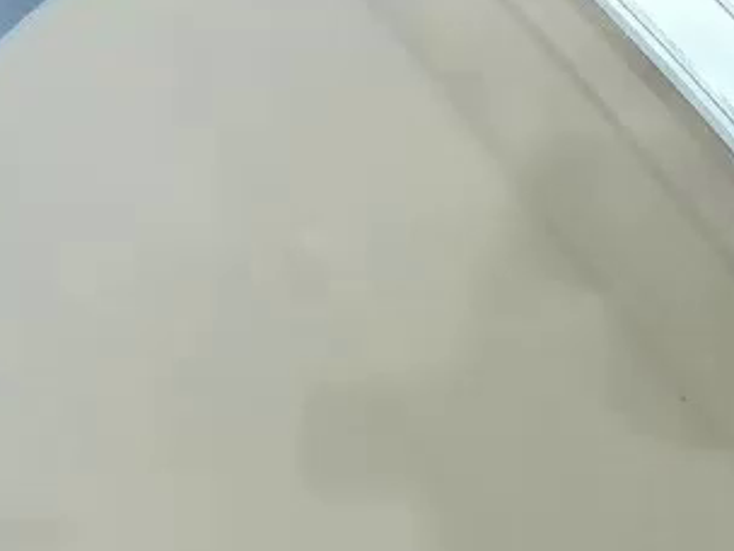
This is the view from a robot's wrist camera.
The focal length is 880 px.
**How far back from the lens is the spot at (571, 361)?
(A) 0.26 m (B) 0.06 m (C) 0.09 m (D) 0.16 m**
A

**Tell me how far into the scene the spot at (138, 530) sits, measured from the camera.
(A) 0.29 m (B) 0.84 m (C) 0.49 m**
A

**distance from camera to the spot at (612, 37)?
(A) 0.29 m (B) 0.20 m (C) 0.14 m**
A

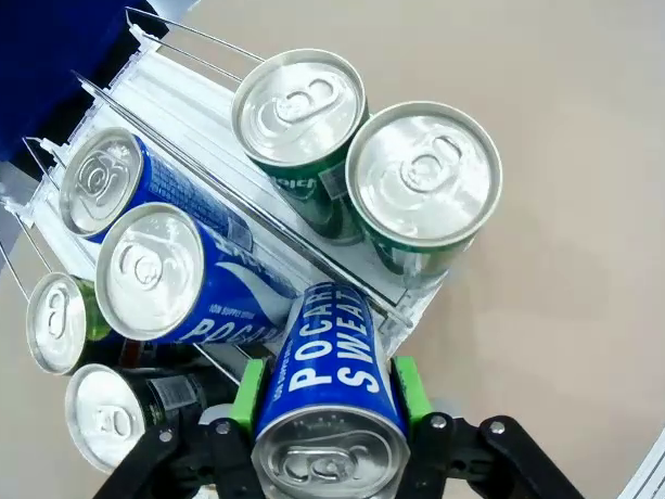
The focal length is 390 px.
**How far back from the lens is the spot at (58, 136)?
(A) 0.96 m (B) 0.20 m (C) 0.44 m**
C

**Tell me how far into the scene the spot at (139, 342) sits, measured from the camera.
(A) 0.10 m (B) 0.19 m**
B

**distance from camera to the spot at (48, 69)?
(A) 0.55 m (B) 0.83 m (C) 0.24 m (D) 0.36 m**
D

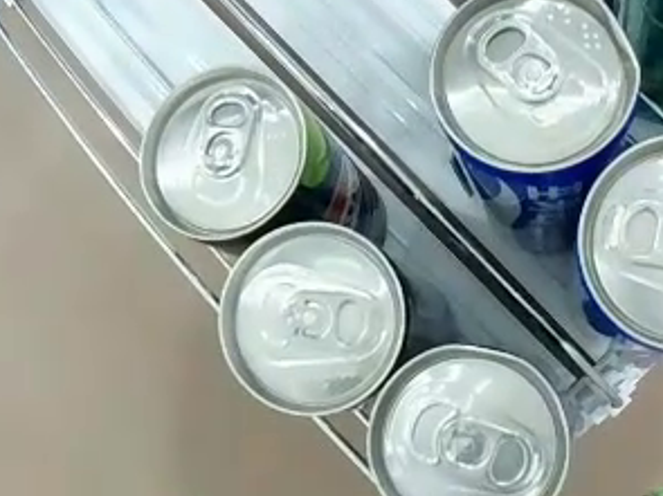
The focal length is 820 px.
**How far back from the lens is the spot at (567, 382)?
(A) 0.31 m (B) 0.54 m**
A

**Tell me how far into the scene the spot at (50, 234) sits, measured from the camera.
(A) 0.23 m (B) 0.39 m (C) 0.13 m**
B

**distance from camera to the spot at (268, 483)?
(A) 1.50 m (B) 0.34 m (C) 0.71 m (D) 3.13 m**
B

